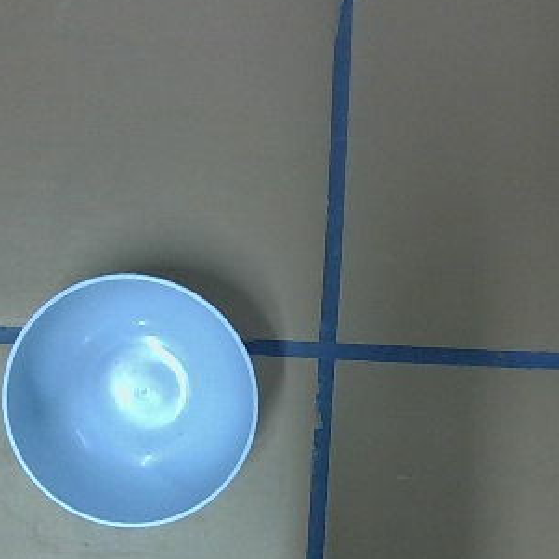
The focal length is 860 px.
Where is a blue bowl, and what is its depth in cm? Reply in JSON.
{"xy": [129, 377], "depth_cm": 50.4}
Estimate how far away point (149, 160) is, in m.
0.494
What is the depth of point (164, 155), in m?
0.493
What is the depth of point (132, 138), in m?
0.492
